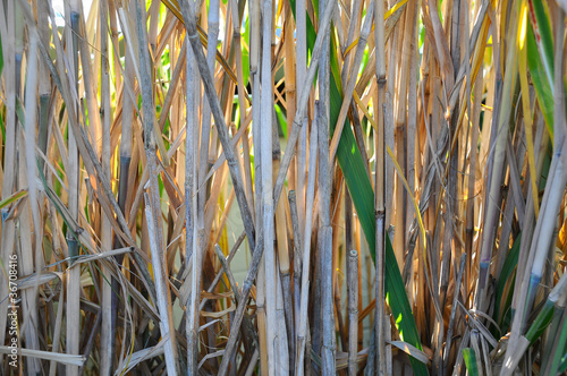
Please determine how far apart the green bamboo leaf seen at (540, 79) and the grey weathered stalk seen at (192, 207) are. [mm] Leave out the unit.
706

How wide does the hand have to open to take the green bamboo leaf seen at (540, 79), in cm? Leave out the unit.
2.8

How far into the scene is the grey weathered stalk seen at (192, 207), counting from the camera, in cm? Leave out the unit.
147.1

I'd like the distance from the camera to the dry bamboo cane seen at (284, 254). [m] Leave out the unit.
1.503

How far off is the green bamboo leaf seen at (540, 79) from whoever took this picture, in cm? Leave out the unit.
132.8

